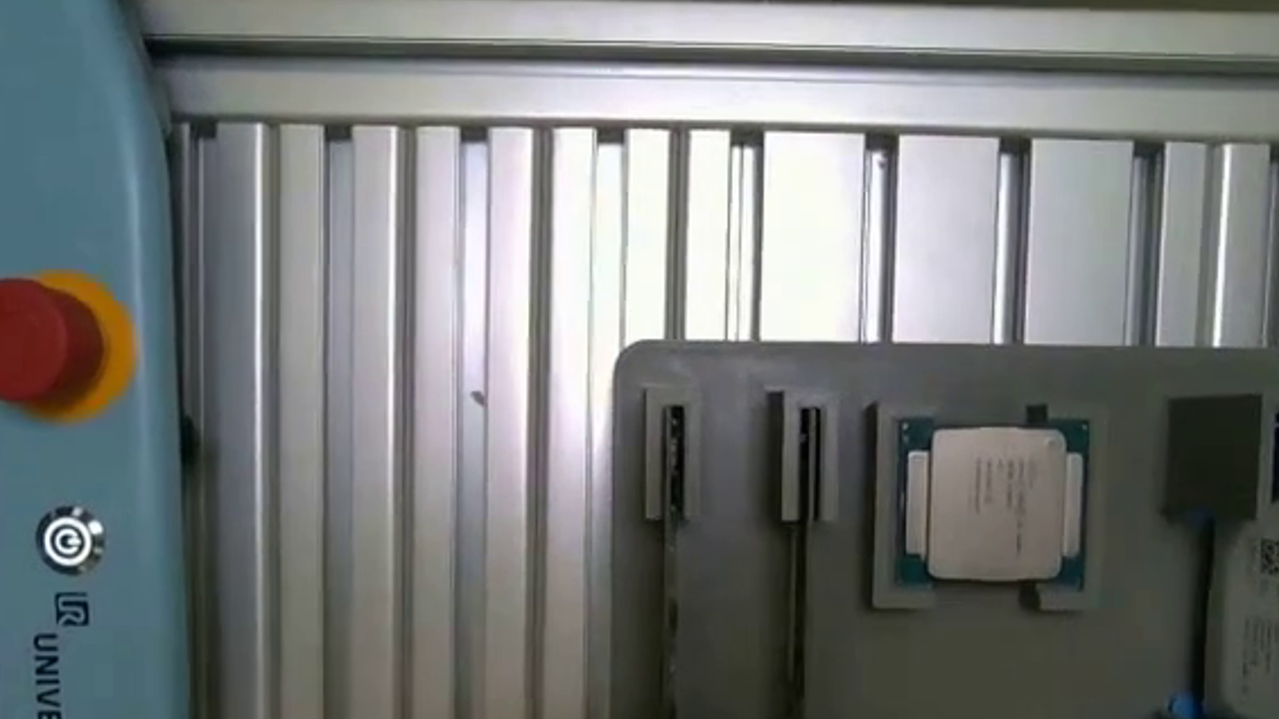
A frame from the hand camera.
Question: Can you tell whether the square silver processor chip at 993,491 is broader than 0.9 in? True or false?
Answer: True

Question: The square silver processor chip at 993,491 — depth? Reply in plain English.
Answer: The range from the camera to the square silver processor chip at 993,491 is 9.6 in.

